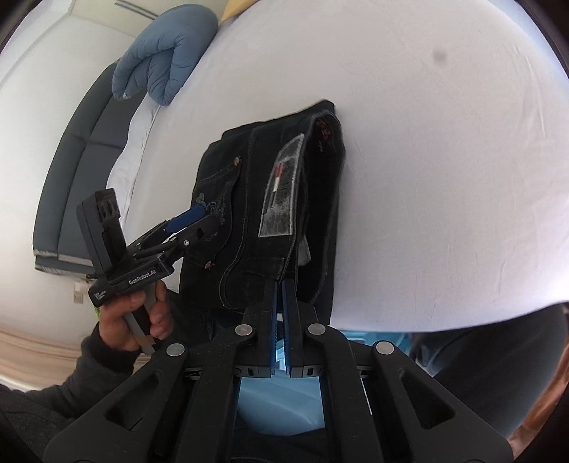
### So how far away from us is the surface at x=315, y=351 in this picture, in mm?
69

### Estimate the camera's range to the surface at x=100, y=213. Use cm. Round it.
18

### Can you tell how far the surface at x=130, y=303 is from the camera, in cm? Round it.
18

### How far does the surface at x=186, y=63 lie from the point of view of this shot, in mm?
662

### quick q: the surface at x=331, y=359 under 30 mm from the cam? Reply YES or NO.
NO.

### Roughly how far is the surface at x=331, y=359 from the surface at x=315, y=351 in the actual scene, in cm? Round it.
1

